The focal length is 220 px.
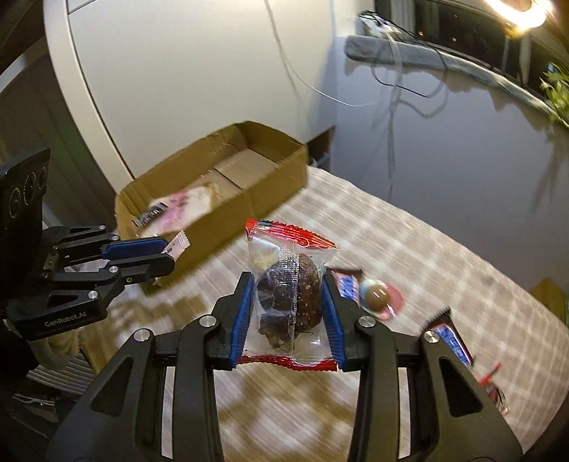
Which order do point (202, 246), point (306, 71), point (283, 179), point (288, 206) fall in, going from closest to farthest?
point (202, 246) < point (283, 179) < point (288, 206) < point (306, 71)

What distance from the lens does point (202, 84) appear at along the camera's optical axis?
1.061 feet

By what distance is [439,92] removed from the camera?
375 mm

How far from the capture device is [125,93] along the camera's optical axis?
0.757 ft

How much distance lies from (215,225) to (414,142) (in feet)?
1.942

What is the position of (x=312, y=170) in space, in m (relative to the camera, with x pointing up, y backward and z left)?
(0.094, -0.338, -0.044)

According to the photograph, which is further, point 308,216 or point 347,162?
point 347,162

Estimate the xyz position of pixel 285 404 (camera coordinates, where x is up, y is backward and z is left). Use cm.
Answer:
(-15.2, -15.1, -0.1)

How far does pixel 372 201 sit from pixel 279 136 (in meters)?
0.166

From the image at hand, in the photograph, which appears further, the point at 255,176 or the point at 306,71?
the point at 306,71

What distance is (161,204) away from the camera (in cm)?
26.9

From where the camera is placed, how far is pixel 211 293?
0.752ft

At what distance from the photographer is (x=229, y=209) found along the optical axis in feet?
0.781

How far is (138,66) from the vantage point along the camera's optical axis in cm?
21.8

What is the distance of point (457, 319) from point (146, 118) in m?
0.513

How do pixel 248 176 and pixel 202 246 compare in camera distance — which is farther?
pixel 248 176

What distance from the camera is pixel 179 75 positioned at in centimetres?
28.1

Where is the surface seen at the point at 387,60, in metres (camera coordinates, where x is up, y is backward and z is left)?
(0.446, -0.410, -0.274)

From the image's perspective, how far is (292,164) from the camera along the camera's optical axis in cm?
26.7

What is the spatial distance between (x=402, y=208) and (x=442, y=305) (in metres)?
0.604

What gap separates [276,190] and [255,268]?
0.173 metres

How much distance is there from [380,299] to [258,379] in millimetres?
135

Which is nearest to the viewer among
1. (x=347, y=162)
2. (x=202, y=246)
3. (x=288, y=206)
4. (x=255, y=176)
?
(x=202, y=246)
